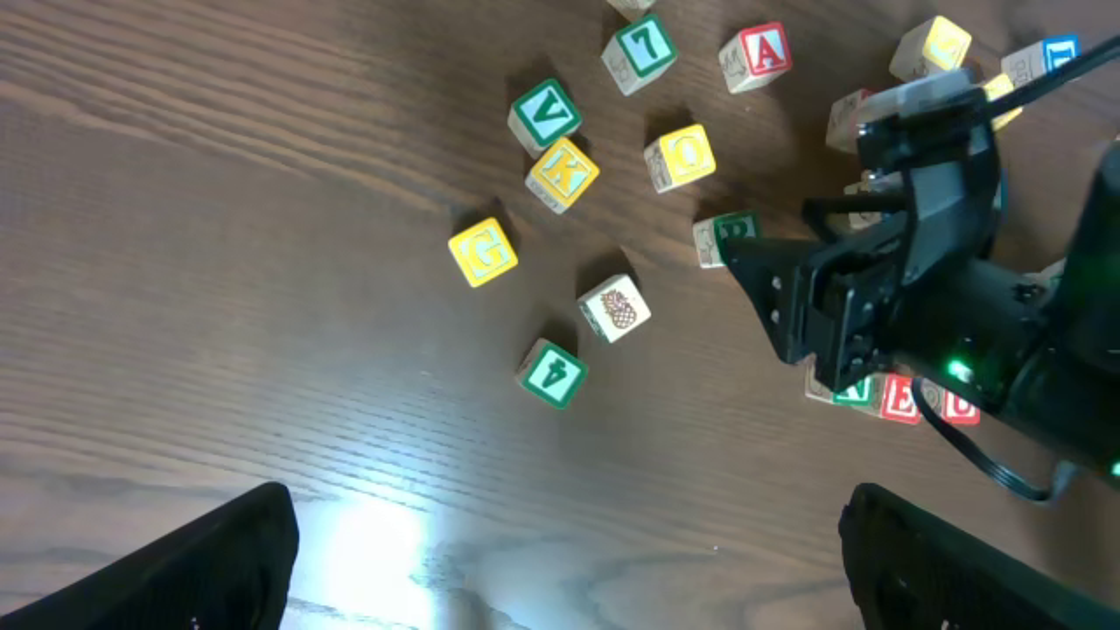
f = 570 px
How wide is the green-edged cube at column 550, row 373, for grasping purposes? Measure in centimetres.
Approximately 3.6 centimetres.
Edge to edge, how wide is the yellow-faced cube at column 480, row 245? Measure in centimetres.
Approximately 3.1 centimetres.
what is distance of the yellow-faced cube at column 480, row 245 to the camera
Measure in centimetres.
Approximately 31.7 centimetres.
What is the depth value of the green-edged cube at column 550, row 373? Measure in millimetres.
Approximately 327 millimetres.
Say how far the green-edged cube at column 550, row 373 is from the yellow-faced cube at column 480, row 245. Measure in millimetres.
Approximately 82 millimetres.
